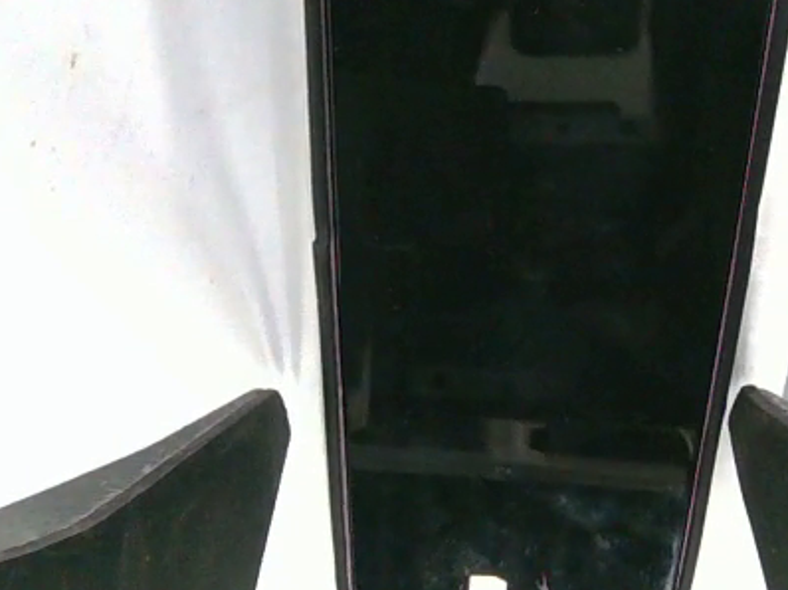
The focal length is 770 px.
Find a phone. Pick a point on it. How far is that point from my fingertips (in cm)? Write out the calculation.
Where the fingertips would meet: pixel (496, 394), depth ≈ 14.9 cm
Phone: pixel (547, 46), depth ≈ 13.1 cm
Ahead = object depth - fingertip depth = 13.1 - 14.9 = -1.8 cm
Right of the fingertips ≈ 0.9 cm
Down from the fingertips ≈ -6.1 cm
Straight-line distance = sqrt(ahead^2 + right^2 + down^2) = sqrt((-1.8)^2 + 0.9^2 + (-6.1)^2) = 6.4 cm
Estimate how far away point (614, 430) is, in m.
0.157
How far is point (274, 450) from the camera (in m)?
0.142
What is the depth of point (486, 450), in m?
0.160
